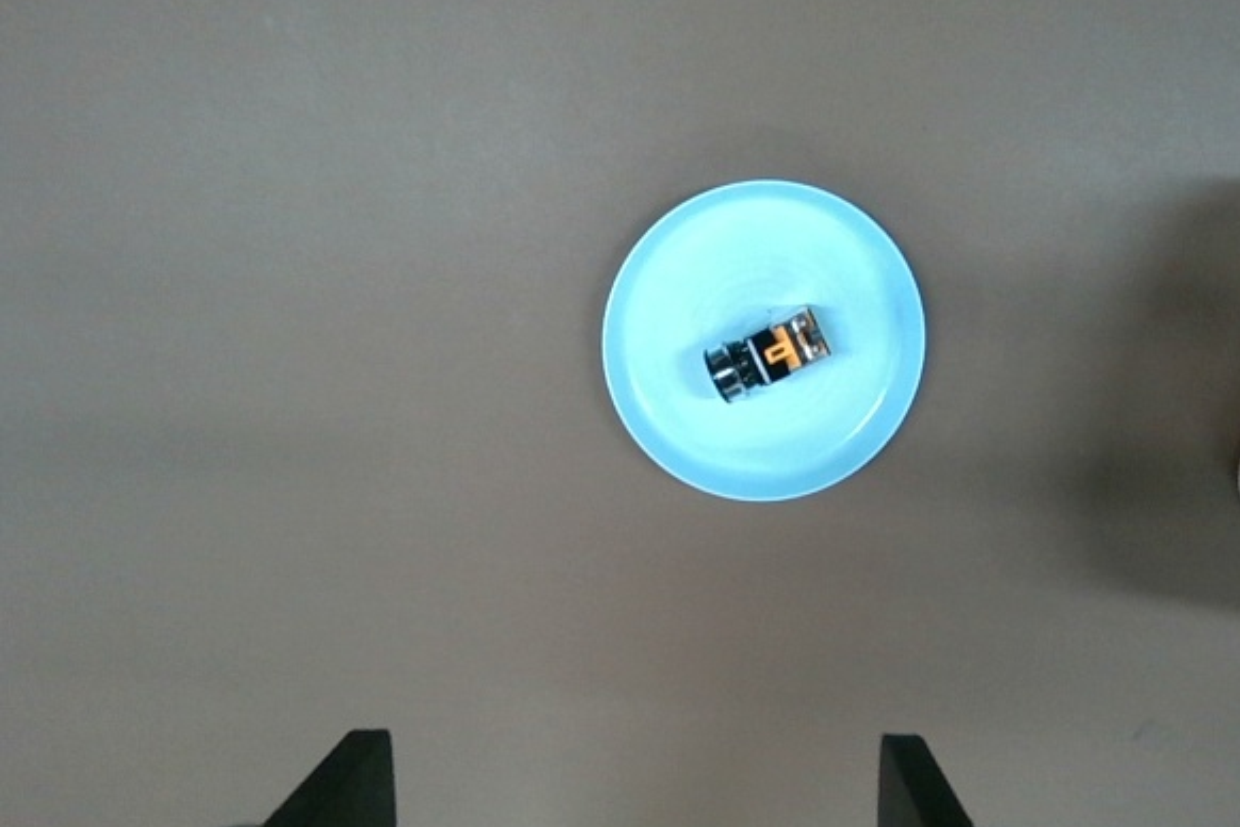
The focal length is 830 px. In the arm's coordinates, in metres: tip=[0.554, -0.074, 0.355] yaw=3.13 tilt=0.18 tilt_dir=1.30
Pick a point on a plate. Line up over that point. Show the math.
Plate: pixel (693, 427)
Going straight down, the gripper lands at: (697, 420)
Error right in the picture ≈ -0.002 m
Error up in the picture ≈ -0.005 m
Picture right, in the arm's axes = (cos(yaw), sin(yaw)) = (cos(3.13), sin(3.13)) = (-1.000, 0.012)
Picture up, in the arm's axes = (-sin(yaw), cos(yaw)) = (-0.012, -1.000)
Move = error right × picture right + error up × picture up = -0.002 × (-1.000, 0.012) + (-0.005) × (-0.012, -1.000) = (0.002, 0.005) m
Goal = tip + move = (0.554, -0.074) + (0.002, 0.005) = (0.556, -0.069) m
Length of the move = √(0.002² + 0.005²) = 0.005 m
Lined up already (within 0.02 m)? 0.005 < 0.02, so yes
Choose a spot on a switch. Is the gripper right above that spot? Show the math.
Switch: pixel (768, 357)
Going straight down, the gripper lands at: (697, 420)
Error right in the picture ≈ 0.042 m
Error up in the picture ≈ 0.042 m
Picture right, in the arm's axes = (cos(yaw), sin(yaw)) = (cos(3.13), sin(3.13)) = (-1.000, 0.012)
Picture up, in the arm's axes = (-sin(yaw), cos(yaw)) = (-0.012, -1.000)
Move = error right × picture right + error up × picture up = 0.042 × (-1.000, 0.012) + 0.042 × (-0.012, -1.000) = (-0.043, -0.041) m
Goal = tip + move = (0.554, -0.074) + (-0.043, -0.041) = (0.511, -0.115) m
Length of the move = √((-0.043)² + (-0.041)²) = 0.059 m
Lined up (within 0.02 m)? 0.059 ≥ 0.02, so no
